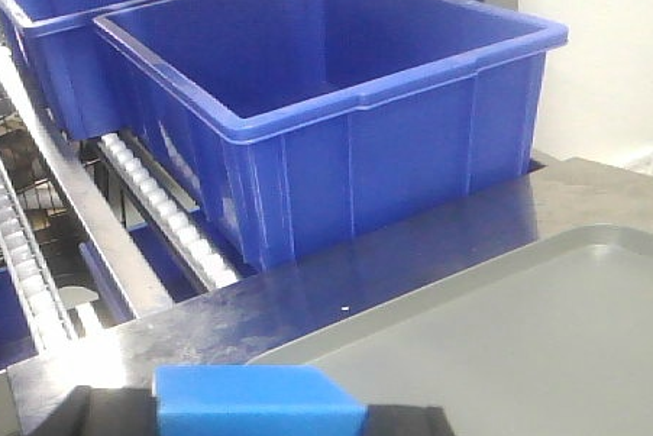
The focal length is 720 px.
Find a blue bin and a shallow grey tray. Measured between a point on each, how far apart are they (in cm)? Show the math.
Blue bin: at (332, 107), depth ≈ 59.6 cm
Shallow grey tray: at (569, 354), depth ≈ 46.5 cm
Difference across the image ≈ 23.6 cm
Depth difference = 59.6 − 46.5 = 13.1 cm
Distance = √(difference across the image² + depth difference²) = √(23.6² + 13.1²) = 27.0 cm
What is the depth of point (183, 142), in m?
0.752
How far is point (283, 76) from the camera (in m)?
1.024
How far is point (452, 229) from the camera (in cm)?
65.5
